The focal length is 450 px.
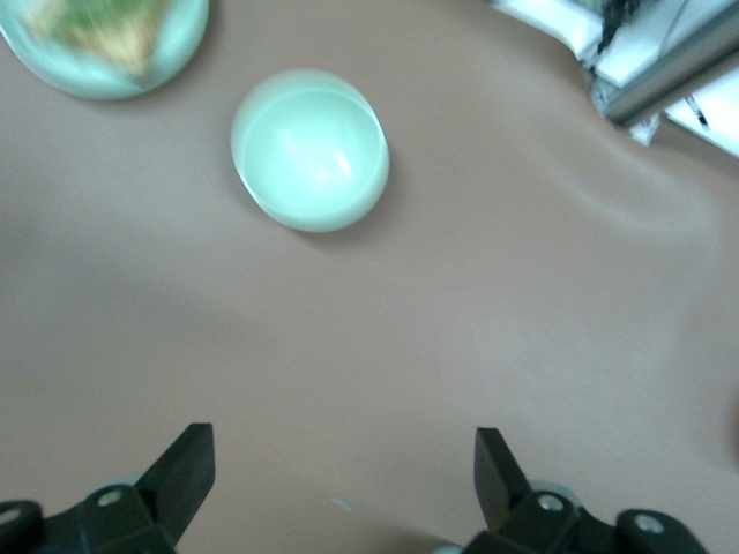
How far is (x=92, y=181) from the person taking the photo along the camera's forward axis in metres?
0.44

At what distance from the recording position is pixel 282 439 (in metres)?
0.44

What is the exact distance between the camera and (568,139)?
47.8cm

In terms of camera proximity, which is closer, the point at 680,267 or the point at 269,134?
the point at 269,134

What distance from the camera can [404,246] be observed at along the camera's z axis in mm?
460

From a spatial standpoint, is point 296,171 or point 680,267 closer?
point 296,171

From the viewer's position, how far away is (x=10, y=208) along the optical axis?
43.1 cm

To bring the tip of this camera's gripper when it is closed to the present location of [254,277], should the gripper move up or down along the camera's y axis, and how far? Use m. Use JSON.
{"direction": "up", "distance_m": 0.067}

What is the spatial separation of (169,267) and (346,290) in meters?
0.18

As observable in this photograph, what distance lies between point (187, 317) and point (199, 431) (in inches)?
12.77

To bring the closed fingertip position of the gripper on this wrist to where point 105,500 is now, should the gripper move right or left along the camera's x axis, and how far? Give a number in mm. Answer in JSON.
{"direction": "left", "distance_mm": 52}

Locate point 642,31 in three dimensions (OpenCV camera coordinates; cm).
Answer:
(27.8, -25.9, 45.8)

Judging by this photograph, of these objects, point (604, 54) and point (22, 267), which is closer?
point (22, 267)

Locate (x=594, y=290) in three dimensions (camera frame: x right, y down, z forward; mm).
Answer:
(234, 9, 473)

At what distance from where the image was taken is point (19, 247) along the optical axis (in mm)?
430

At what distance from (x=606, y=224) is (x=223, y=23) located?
17.83 inches

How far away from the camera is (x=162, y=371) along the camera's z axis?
17.15 inches

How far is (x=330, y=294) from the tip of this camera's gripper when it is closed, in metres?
0.29

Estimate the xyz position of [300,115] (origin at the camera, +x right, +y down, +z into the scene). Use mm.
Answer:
(-71, -162, 436)

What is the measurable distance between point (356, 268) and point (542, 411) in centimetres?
24.3

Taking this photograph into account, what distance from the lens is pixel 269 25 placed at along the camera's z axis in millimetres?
459

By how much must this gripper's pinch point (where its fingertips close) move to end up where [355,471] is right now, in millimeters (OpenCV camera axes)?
(-8, 127, 281)

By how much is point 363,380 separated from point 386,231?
0.15m

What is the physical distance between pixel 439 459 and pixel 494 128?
1.145ft

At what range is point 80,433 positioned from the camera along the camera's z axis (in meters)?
0.43
